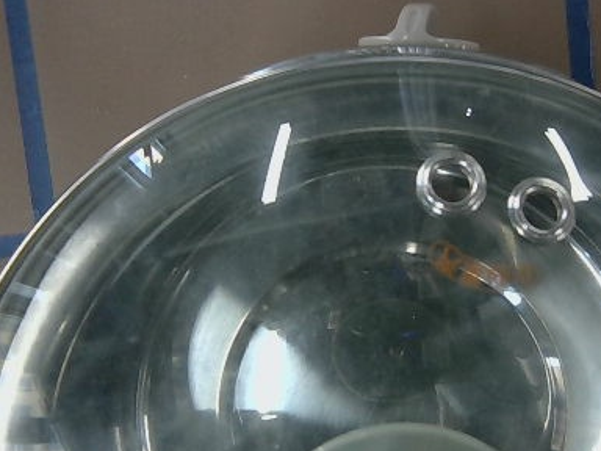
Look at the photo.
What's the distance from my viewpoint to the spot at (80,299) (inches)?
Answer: About 8.0 inches.
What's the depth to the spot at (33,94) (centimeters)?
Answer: About 33.1 centimeters.
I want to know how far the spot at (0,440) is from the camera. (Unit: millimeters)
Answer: About 200 millimeters.
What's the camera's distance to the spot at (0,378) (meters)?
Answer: About 0.198 meters.
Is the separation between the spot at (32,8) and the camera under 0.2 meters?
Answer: No.
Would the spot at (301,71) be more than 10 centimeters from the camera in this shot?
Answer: Yes.
